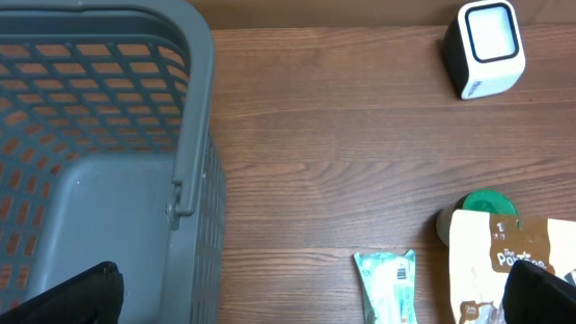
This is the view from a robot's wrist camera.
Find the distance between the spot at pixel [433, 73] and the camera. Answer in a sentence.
The spot at pixel [433, 73] is at a depth of 0.545 m.
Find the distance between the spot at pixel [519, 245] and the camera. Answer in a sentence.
The spot at pixel [519, 245] is at a depth of 0.362 m.
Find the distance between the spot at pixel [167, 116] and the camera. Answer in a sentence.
The spot at pixel [167, 116] is at a depth of 0.385 m.
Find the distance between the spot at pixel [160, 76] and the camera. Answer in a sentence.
The spot at pixel [160, 76] is at a depth of 0.320 m.
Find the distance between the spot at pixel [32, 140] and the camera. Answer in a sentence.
The spot at pixel [32, 140] is at a depth of 0.405 m.
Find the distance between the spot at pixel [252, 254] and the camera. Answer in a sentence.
The spot at pixel [252, 254] is at a depth of 0.457 m.
